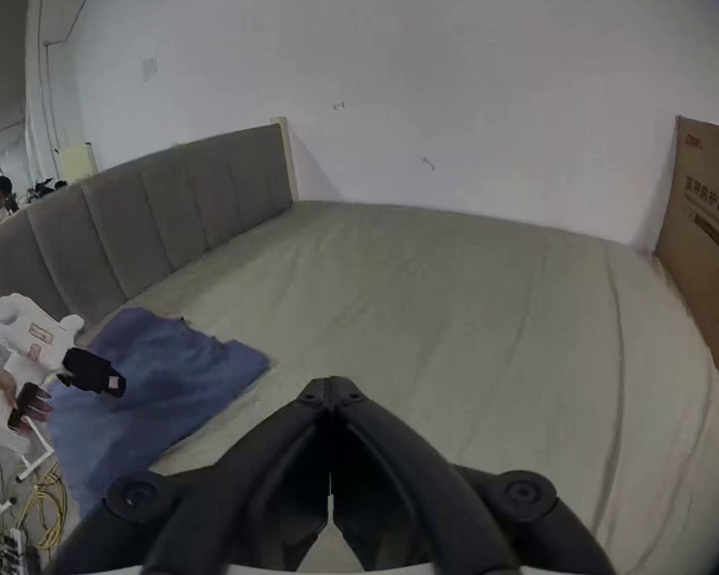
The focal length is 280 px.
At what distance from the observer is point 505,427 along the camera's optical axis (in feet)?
1.001

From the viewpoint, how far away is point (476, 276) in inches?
23.36

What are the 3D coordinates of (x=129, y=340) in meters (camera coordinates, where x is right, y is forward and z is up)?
(-0.475, 0.439, -0.123)

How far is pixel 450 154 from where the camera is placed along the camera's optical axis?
0.842 m

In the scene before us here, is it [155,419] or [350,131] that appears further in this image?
[350,131]

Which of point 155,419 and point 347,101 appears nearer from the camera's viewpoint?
point 155,419

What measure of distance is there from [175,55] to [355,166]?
1.350 meters

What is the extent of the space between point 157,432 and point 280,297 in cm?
35.9

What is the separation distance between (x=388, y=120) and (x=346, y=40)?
0.348m

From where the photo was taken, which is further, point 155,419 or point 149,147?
point 149,147

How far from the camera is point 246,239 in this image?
2.830ft

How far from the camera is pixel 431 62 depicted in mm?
681

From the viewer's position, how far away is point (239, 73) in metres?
0.940

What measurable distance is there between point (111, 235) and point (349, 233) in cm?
68.1

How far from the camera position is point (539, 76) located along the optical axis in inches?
22.20

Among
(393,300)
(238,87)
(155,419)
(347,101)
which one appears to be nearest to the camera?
(155,419)

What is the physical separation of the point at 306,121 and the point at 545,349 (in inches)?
43.58

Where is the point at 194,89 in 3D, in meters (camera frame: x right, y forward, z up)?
(-0.886, 1.070, 1.087)

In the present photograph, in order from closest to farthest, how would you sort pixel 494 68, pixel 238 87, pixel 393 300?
pixel 393 300 → pixel 494 68 → pixel 238 87

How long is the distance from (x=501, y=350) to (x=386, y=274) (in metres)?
0.302

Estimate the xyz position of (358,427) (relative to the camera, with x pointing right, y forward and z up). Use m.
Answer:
(0.001, 0.078, -0.043)

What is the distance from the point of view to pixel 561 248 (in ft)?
2.218

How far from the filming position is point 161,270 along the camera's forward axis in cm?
66.4
